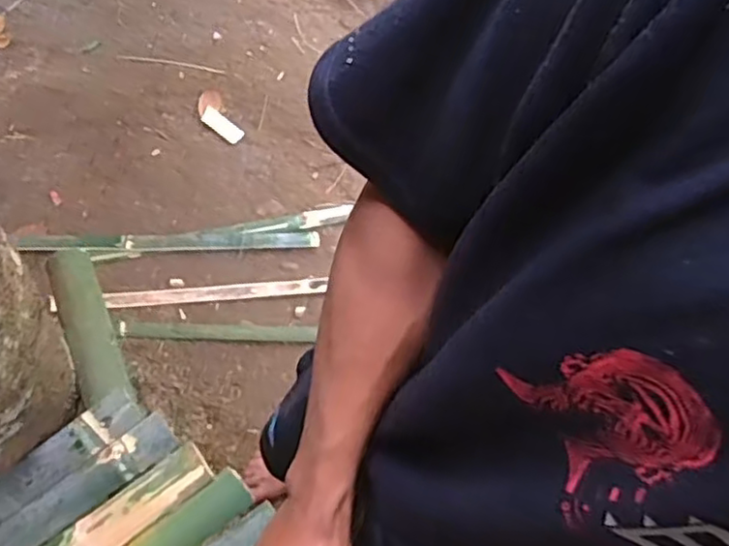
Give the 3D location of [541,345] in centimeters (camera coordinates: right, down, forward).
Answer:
(6.2, 2.6, 26.5)

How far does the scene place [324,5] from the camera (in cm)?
174.6

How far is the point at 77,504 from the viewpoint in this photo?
56.2 cm

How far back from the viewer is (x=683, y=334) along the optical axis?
215mm

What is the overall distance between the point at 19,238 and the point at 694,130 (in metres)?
1.444

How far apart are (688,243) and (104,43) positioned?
1.744m

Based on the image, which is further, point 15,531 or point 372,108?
point 15,531

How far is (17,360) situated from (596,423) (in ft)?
1.343

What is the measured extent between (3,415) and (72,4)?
155.3cm

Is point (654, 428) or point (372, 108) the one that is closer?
point (654, 428)

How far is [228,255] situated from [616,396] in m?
1.278

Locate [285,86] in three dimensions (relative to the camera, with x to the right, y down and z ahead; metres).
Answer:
(-0.208, -0.468, 1.633)

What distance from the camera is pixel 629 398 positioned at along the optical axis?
24.7 cm

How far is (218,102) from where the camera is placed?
1611mm

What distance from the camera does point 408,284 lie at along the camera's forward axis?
40.2 cm

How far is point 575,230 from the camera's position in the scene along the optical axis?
23.3 cm

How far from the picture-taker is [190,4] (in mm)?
1699

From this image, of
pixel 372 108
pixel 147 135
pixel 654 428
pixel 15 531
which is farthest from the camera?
pixel 147 135

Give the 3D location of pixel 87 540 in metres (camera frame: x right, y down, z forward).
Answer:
(-0.246, 0.237, 0.553)

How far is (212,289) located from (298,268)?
200mm

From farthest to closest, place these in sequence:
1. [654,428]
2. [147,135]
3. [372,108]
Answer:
[147,135] > [372,108] > [654,428]

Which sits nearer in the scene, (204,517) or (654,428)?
(654,428)

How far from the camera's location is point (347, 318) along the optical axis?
0.419 metres
